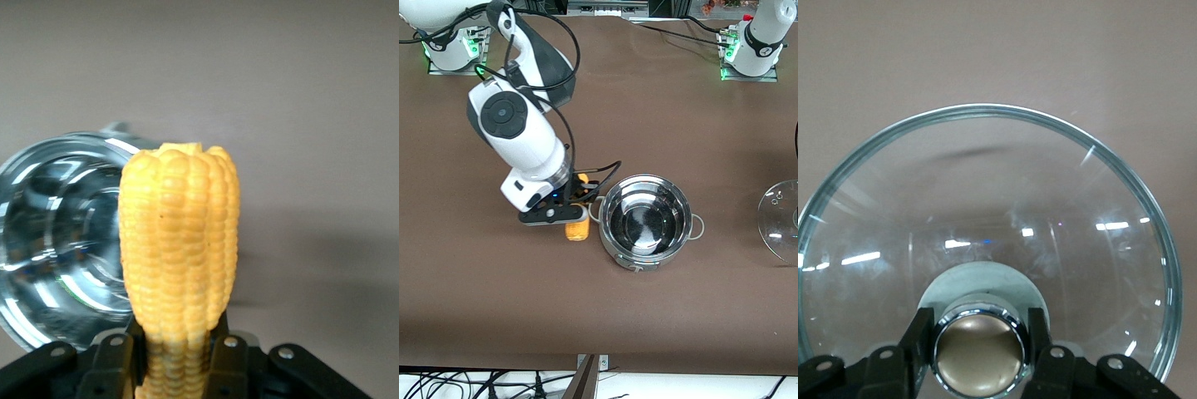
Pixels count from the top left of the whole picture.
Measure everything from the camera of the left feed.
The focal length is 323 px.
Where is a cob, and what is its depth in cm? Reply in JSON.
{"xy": [180, 249], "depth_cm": 11.3}
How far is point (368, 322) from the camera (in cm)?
38.5
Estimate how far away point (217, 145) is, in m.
0.416
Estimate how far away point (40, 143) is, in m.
0.320
